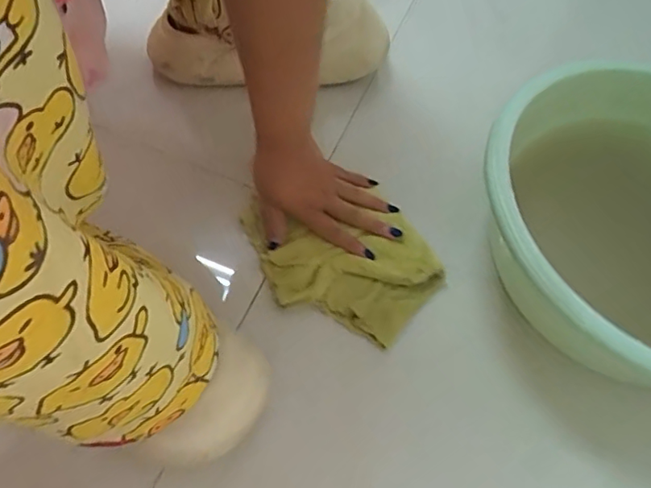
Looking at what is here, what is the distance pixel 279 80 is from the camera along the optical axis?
441 mm

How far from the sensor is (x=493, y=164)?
1.547 feet

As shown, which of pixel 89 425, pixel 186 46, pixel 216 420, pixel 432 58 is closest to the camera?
pixel 89 425

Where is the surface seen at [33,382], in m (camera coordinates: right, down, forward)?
(-0.119, 0.057, 0.226)

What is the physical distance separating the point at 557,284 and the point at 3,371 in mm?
357

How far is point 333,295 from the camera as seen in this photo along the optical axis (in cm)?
49.6

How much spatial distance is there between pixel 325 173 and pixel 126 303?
0.986ft

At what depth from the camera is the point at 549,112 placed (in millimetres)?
746

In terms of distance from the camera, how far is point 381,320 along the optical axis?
19.31 inches

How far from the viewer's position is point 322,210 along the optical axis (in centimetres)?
51.7

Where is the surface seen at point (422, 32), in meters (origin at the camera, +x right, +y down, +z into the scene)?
(0.128, -0.278, 0.707)

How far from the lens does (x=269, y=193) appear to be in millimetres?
506

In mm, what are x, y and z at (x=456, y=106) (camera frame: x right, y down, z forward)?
(145, -152, 593)

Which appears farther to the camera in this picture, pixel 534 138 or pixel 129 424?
pixel 534 138

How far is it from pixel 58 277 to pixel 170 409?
183 millimetres

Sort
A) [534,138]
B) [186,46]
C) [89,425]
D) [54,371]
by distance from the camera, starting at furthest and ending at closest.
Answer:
1. [534,138]
2. [186,46]
3. [89,425]
4. [54,371]

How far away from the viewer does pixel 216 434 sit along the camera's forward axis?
38.6cm

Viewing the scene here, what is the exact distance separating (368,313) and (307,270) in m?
0.069

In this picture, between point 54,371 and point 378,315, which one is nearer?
point 54,371

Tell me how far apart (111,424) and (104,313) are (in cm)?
11.0

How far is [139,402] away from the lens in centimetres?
31.0
